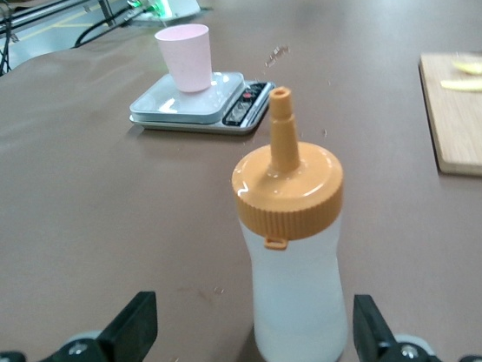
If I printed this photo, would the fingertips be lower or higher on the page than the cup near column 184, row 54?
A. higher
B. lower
B
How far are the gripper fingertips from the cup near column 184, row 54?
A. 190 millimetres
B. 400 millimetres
B
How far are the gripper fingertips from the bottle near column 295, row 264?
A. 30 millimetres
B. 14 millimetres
A
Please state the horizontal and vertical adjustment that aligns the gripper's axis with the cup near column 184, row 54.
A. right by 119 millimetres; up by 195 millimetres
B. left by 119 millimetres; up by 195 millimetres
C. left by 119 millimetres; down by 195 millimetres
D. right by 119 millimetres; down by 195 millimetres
B
